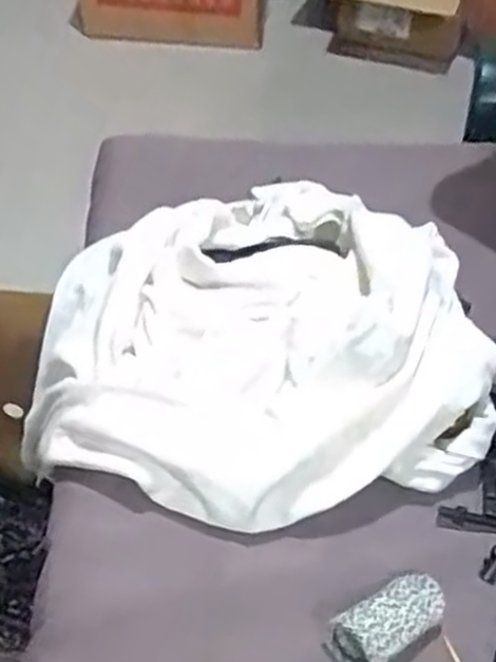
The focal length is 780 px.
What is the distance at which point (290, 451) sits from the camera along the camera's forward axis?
305 millimetres

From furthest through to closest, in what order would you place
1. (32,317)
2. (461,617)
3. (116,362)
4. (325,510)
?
(32,317)
(116,362)
(325,510)
(461,617)

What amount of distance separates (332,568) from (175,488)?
0.243 feet

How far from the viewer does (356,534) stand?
0.314 m

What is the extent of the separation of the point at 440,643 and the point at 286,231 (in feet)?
0.814

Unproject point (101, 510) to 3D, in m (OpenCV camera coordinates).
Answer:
(-0.061, 0.076, 0.330)

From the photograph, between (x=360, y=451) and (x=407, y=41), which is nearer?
(x=360, y=451)

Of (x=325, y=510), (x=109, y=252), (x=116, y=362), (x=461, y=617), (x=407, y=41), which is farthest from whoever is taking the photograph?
(x=407, y=41)

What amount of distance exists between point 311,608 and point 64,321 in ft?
0.716

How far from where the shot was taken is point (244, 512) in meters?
0.306

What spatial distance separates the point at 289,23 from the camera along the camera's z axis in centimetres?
219.6

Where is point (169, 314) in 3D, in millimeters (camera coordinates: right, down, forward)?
(-36, -5, 386)

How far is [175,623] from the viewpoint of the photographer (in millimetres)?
287

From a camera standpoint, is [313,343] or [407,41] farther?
[407,41]

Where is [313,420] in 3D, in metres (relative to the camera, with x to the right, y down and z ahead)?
(0.027, 0.037, 0.314)

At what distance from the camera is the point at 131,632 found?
11.19 inches

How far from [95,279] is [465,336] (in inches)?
7.60

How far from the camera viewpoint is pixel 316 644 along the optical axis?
0.276 m

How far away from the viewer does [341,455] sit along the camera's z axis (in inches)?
12.55

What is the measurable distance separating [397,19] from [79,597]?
5.972 ft

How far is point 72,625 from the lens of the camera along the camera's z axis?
11.32 inches

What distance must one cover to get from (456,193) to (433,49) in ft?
4.747

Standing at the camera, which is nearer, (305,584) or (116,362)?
(305,584)
